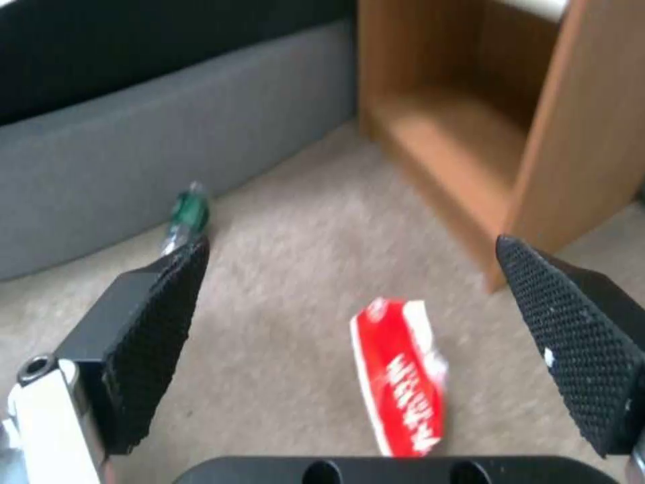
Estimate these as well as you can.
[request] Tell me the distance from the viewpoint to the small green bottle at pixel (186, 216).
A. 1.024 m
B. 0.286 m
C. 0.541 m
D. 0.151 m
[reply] C. 0.541 m
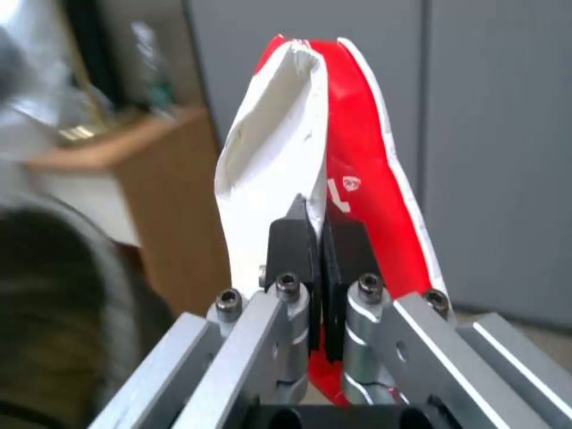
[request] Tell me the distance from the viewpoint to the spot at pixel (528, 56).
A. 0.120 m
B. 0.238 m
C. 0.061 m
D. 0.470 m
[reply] D. 0.470 m
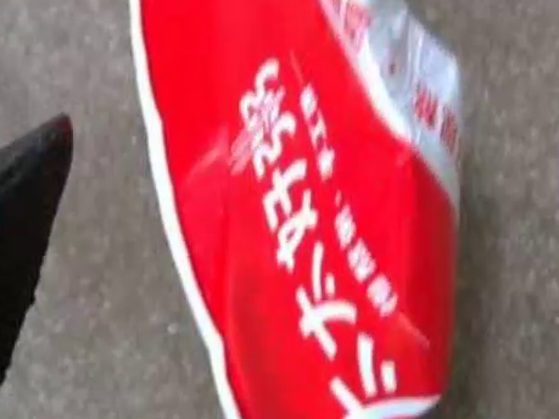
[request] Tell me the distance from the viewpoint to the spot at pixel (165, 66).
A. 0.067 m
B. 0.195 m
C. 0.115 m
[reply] B. 0.195 m
